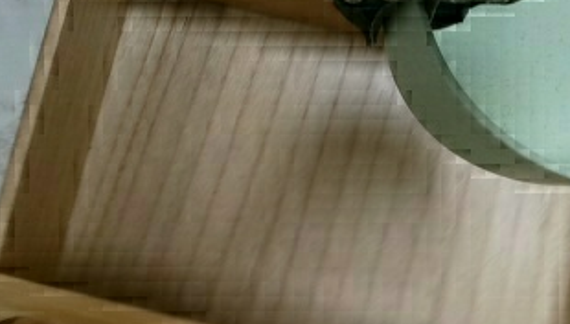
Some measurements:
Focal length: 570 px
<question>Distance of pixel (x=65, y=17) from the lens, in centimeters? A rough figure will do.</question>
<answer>31 cm</answer>
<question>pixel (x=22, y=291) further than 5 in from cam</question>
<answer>yes</answer>
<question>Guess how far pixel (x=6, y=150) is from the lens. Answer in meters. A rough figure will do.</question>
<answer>0.43 m</answer>
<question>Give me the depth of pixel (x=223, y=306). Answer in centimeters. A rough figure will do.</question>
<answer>38 cm</answer>
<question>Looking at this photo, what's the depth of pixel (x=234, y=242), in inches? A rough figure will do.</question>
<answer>15 in</answer>
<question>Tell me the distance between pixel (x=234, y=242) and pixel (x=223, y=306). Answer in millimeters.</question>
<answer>43 mm</answer>
